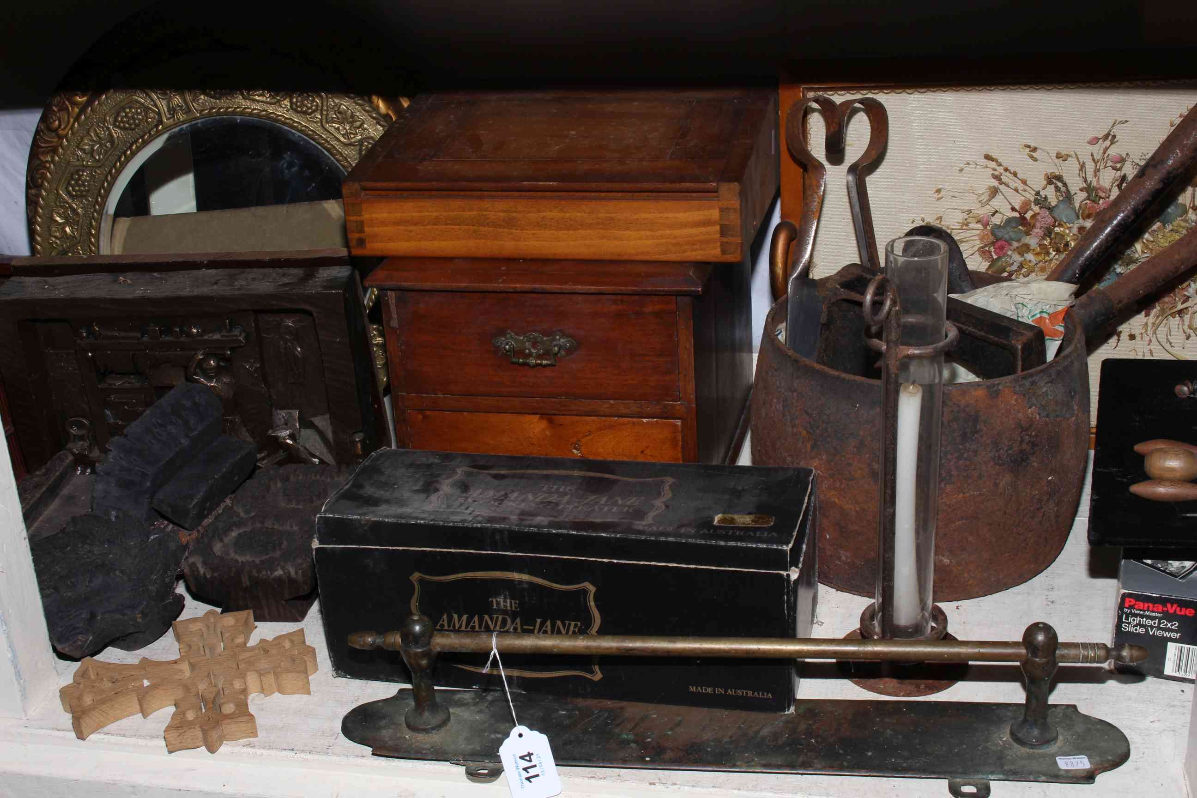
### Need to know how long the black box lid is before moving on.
0.32 m

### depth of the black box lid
1.25 m

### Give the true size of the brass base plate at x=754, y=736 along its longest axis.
0.51 m

